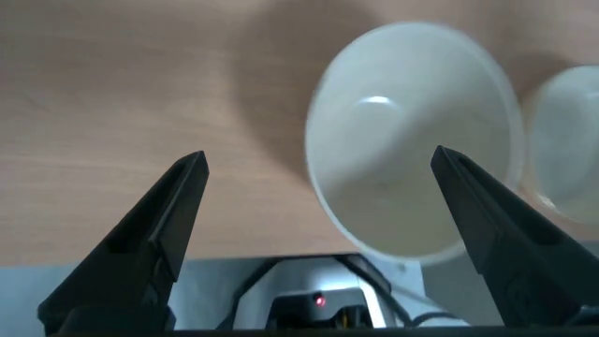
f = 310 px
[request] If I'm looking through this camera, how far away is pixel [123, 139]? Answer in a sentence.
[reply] From the lens, pixel [123, 139] is about 8.5 inches away.
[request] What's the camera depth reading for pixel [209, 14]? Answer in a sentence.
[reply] As far as I can tell, pixel [209, 14] is 8.8 inches from the camera.
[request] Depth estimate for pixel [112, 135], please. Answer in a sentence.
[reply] Pixel [112, 135] has a depth from the camera of 8.5 inches.
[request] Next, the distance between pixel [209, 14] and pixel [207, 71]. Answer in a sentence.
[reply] The actual distance between pixel [209, 14] and pixel [207, 71] is close to 1.6 inches.
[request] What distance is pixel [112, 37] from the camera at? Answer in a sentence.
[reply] In camera coordinates, pixel [112, 37] has a depth of 8.4 inches.
